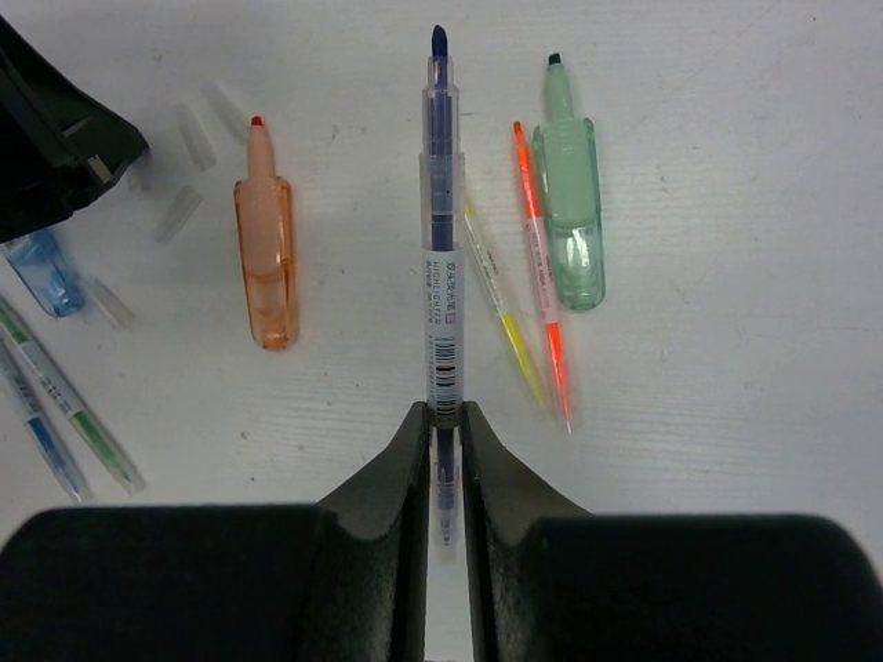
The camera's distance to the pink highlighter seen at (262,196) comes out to 25.9 centimetres.
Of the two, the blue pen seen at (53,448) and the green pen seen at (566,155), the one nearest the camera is the green pen.
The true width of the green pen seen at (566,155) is 2.5 centimetres.
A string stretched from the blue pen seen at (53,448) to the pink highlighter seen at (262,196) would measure 18.5 centimetres.
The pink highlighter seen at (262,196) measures 2.5 centimetres across.
